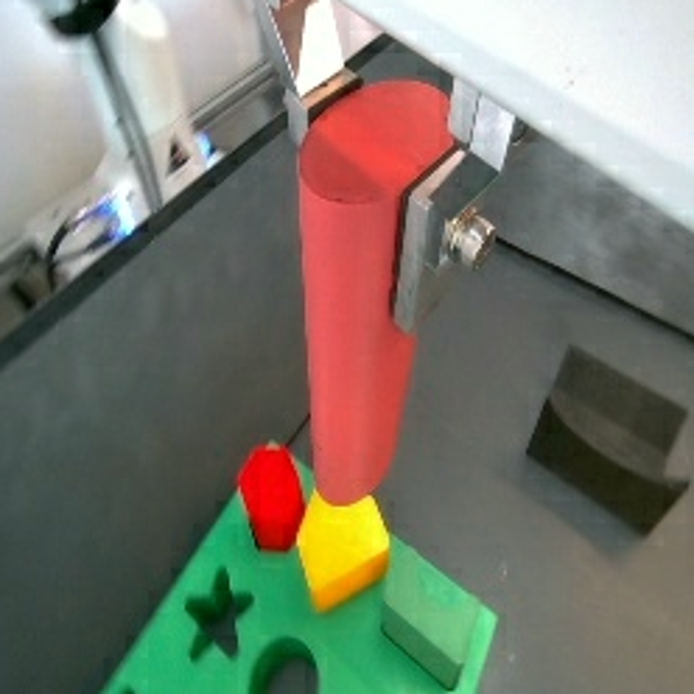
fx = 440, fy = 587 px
depth from camera for the spot at 435,166
A rough figure will do.
13 centimetres.
The spot at 519,202 is how far from the spot at 692,510? A rough figure will do.
35 centimetres.
what is distance of the spot at 29,631 to the camera
A rough figure will do.
34 centimetres.
Which one is more distant from the lens: the spot at 631,270 or the spot at 692,510?
The spot at 631,270.
Find the distance between the spot at 65,244 and the camera. A rough figure will do.
63 centimetres.
How far is it from the spot at 65,244 over to the spot at 577,242? A rough figure will do.
72 centimetres.
Measure how far the spot at 435,166 and the spot at 29,631 are from each other. A rough figure will do.
40 centimetres.
Tell me the distance between the camera and the spot at 519,202. A rough figure will do.
62 centimetres.
